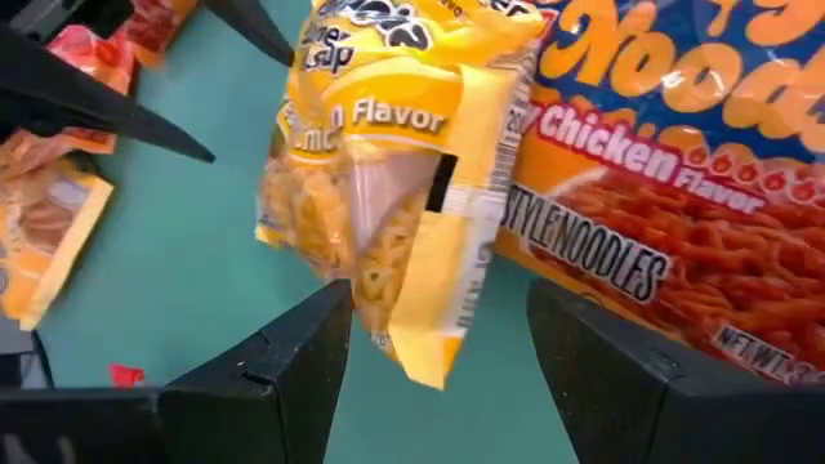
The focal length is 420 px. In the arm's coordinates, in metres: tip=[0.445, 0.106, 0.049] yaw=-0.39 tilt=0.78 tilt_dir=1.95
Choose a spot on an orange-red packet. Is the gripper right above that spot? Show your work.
Orange-red packet: pixel (152, 25)
Where the gripper would land: (452, 304)
Error right in the picture ~ -0.223 m
Error up in the picture ~ 0.177 m
Picture right, in the arm's axes = (cos(yaw), sin(yaw)) = (cos(-0.39), sin(-0.39)) = (0.925, -0.380)
Picture up, in the arm's axes = (-sin(yaw), cos(yaw)) = (0.380, 0.925)
Move = error right * picture right + error up * picture up = -0.223 * (0.925, -0.380) + 0.177 * (0.380, 0.925) = (-0.139, 0.248) m
Goal = tip + move = (0.445, 0.106) + (-0.139, 0.248) = (0.306, 0.354) m
Distance to move = sqrt((-0.139)**2 + 0.248**2) = 0.284 m
Lined up (within 0.02 m)? 0.284 >= 0.02, so no
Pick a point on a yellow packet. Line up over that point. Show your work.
Yellow packet: pixel (53, 199)
Where the gripper would land: (452, 304)
Error right in the picture ~ -0.309 m
Error up in the picture ~ 0.071 m
Picture right, in the arm's axes = (cos(yaw), sin(yaw)) = (cos(-0.39), sin(-0.39)) = (0.925, -0.380)
Picture up, in the arm's axes = (-sin(yaw), cos(yaw)) = (0.380, 0.925)
Move = error right * picture right + error up * picture up = -0.309 * (0.925, -0.380) + 0.071 * (0.380, 0.925) = (-0.259, 0.183) m
Goal = tip + move = (0.445, 0.106) + (-0.259, 0.183) = (0.186, 0.289) m
Distance to move = sqrt((-0.259)**2 + 0.183**2) = 0.317 m
Lined up to begin with (within 0.02 m)? 0.317 >= 0.02, so no
